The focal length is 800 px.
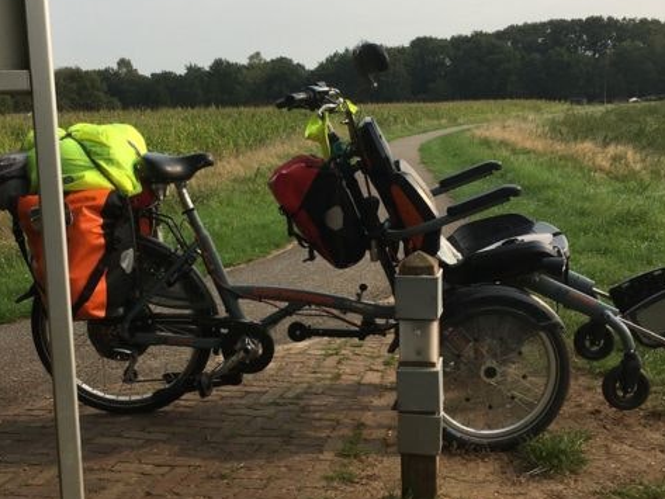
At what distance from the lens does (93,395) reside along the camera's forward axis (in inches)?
176

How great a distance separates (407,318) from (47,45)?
1.68 m

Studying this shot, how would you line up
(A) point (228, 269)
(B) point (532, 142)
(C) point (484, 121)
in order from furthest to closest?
(C) point (484, 121), (B) point (532, 142), (A) point (228, 269)

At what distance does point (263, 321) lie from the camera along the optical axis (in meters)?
4.20

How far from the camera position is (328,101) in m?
3.96

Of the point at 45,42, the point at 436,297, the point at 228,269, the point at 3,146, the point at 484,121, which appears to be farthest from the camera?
the point at 484,121

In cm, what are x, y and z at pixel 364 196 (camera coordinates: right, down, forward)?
(16, -26, 396)

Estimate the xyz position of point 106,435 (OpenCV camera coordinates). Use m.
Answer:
(-1.17, 0.96, 4.13)

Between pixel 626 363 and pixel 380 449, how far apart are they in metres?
1.25

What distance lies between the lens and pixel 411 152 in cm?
2480

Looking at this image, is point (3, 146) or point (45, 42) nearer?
point (45, 42)

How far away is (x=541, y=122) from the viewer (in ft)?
119

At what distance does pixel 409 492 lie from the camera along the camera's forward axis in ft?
10.6

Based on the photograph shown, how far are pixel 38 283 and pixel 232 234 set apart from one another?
6800 mm

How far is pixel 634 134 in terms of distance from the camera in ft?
90.6

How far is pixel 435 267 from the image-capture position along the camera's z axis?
3208 millimetres

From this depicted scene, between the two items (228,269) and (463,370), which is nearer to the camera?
(463,370)

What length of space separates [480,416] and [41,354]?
247 cm

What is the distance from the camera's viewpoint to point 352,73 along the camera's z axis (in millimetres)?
4075

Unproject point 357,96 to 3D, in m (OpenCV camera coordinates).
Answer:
(0.13, -0.78, 4.07)

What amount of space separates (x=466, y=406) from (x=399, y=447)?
77 cm

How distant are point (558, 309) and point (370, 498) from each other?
2.77 m

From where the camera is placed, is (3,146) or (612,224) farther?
(3,146)
